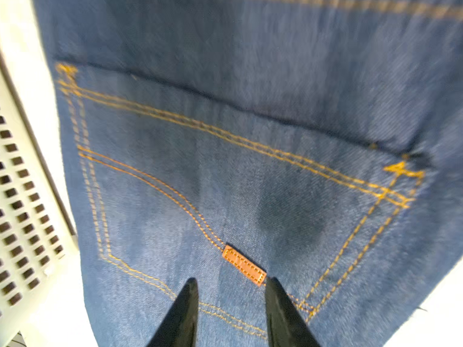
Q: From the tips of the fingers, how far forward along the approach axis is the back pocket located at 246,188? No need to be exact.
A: 4 cm in the pointing direction.
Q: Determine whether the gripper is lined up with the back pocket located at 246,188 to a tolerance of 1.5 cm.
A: no
